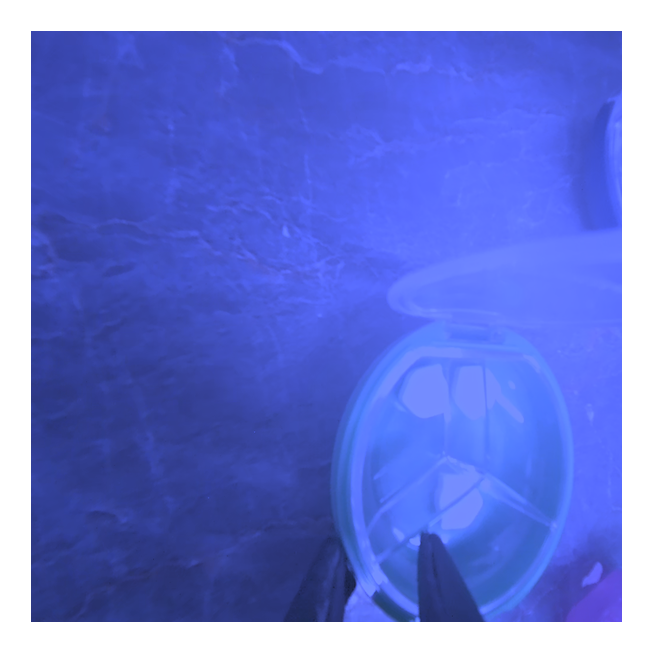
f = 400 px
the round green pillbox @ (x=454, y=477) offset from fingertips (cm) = right by 2, up by 0, forward by 2
